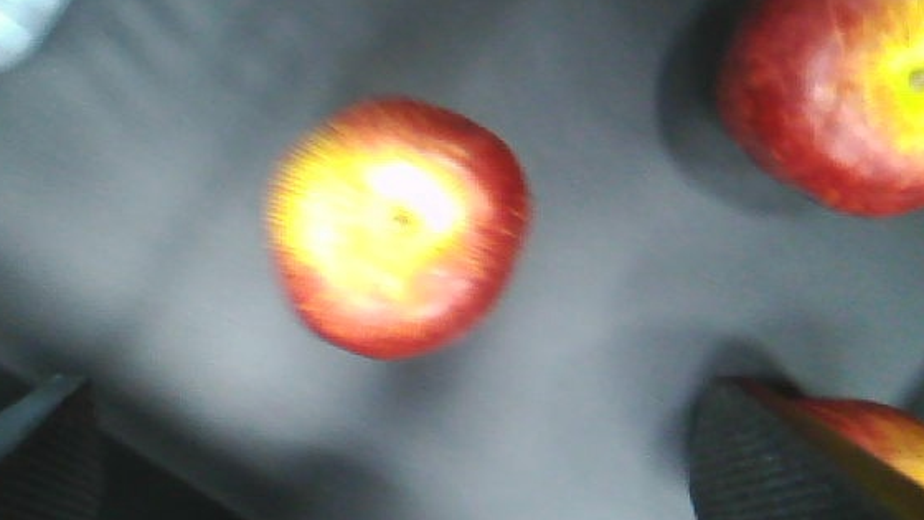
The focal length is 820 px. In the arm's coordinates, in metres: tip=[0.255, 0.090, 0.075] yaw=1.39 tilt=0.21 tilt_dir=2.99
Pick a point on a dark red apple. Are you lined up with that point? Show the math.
Dark red apple: pixel (401, 205)
Going straight down, the gripper lands at: (396, 287)
Gap right in the picture ≈ 0.001 m
Gap up in the picture ≈ 0.022 m
Picture right, in the arm's axes = (cos(yaw), sin(yaw)) = (cos(1.39), sin(1.39)) = (0.180, 0.984)
Picture up, in the arm's axes = (-sin(yaw), cos(yaw)) = (-0.984, 0.180)
Move = gap right × picture right + gap up × picture up = 0.001 × (0.180, 0.984) + 0.022 × (-0.984, 0.180) = (-0.021, 0.005) m
Goal = tip + move = (0.255, 0.090) + (-0.021, 0.005) = (0.234, 0.095) m
Distance to move = √((-0.021)² + 0.005²) = 0.022 m
Lined up (within 0.02 m)? 0.022 ≥ 0.02, so no
